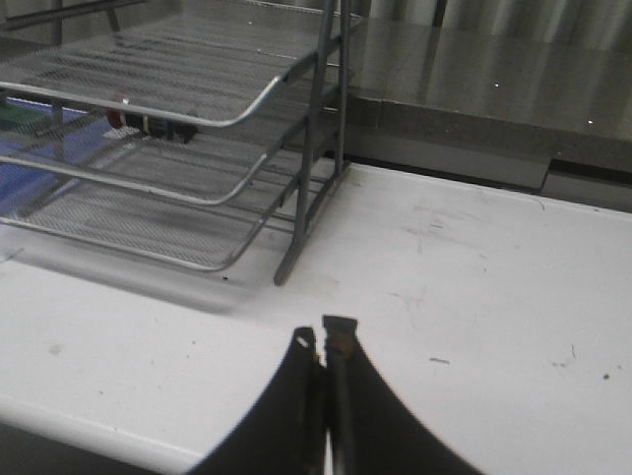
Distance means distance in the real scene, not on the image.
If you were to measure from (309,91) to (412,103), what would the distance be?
22.5 centimetres

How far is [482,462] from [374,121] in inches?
17.40

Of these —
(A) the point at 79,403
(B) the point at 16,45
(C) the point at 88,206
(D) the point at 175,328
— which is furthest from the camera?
(C) the point at 88,206

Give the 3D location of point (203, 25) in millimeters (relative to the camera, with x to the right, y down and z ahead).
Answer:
(-143, -270, 637)

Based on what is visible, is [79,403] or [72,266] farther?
[72,266]

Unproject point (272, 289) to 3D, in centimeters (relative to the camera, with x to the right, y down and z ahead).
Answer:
(-3.9, 4.7, 45.1)

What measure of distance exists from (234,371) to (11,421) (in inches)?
5.63

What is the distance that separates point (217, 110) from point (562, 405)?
1.091 ft

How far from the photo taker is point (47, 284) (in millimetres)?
429

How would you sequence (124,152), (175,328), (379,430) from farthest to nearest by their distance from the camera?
(124,152), (175,328), (379,430)

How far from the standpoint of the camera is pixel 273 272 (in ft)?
1.552

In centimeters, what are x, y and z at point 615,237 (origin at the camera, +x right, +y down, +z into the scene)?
(34.7, 0.0, 58.5)

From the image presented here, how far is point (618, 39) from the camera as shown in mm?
1130

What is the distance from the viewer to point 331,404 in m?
0.090

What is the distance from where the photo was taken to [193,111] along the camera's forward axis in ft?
1.211

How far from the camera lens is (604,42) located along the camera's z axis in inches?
44.93

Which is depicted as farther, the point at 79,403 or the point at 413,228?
the point at 413,228

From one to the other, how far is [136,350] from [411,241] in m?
0.298

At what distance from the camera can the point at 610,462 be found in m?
0.333

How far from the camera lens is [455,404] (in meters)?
0.362

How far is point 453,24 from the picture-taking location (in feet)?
3.892

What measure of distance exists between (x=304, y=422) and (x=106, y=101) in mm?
367
